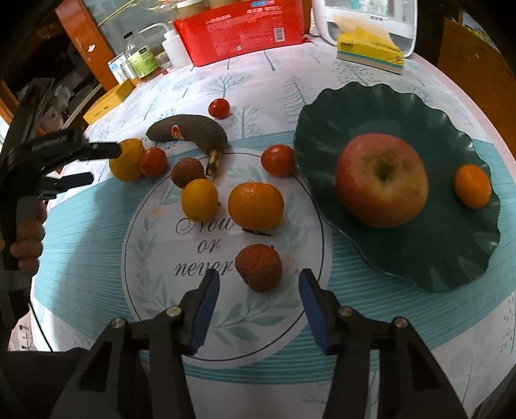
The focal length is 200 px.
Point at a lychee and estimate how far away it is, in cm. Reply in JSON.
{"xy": [258, 267], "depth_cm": 11.7}
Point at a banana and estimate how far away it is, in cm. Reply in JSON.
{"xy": [188, 132], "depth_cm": 19.3}
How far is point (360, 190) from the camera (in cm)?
9.9
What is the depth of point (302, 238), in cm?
14.6
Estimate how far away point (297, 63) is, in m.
0.272
